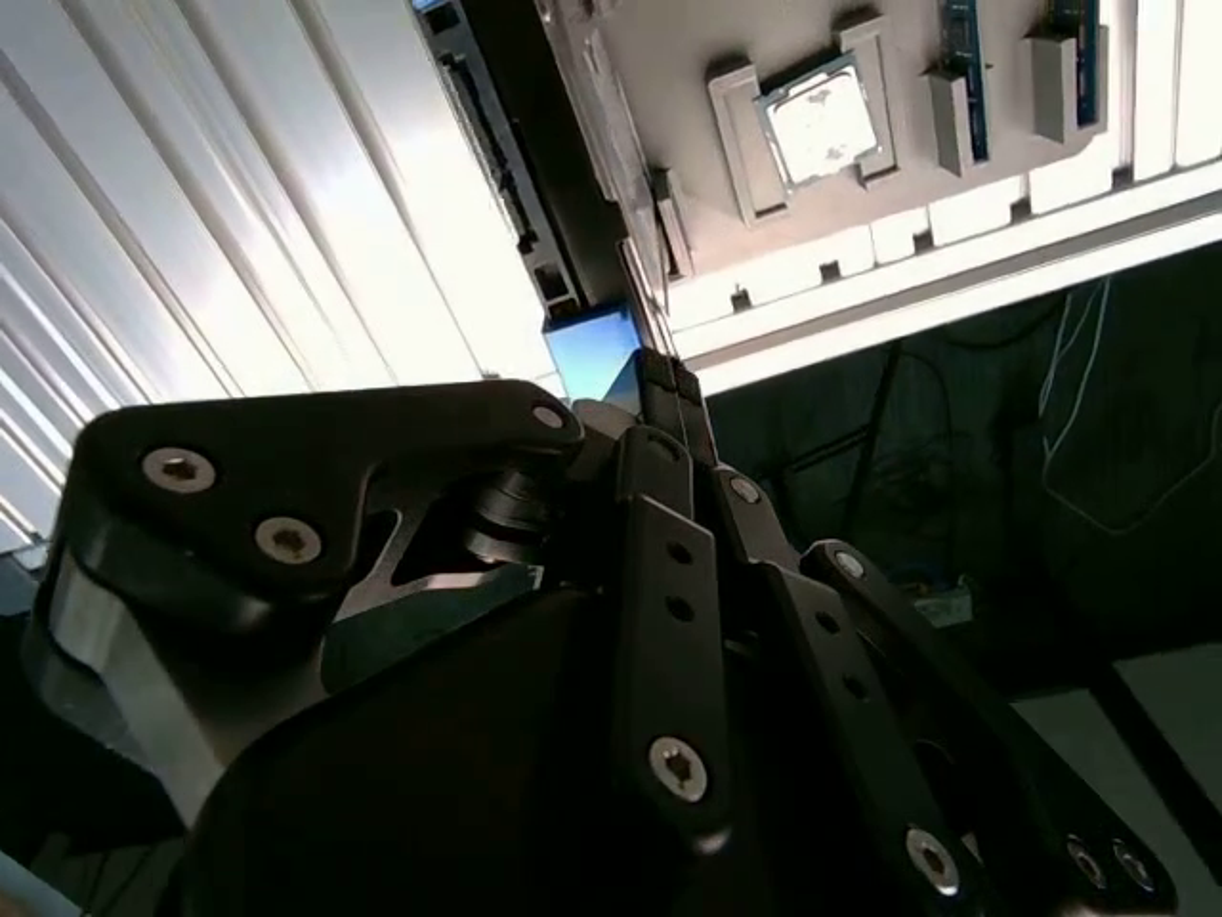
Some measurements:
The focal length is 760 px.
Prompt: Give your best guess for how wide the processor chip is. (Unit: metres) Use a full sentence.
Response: Side to side, the width of the processor chip is about 0.036 m.

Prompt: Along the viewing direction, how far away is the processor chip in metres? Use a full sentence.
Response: The processor chip appears at a camera distance of 0.274 m.

